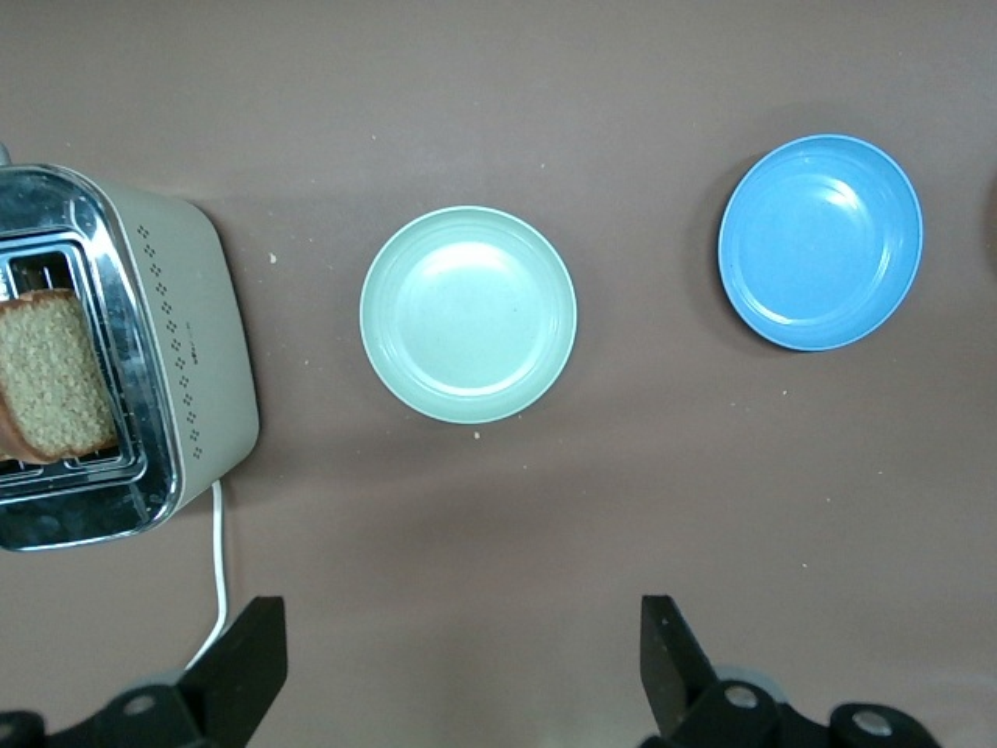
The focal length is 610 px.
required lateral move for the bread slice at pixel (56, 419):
Left
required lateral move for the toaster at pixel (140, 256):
Left
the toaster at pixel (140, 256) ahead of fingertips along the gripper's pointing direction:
24.9 cm
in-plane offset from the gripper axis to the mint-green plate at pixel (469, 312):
Left by 2.3 cm; up by 9.0 cm
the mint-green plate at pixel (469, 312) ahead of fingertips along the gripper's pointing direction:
41.9 cm
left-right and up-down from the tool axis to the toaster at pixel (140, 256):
Left by 23.4 cm; up by 12.4 cm
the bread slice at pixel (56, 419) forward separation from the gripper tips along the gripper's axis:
21.1 cm
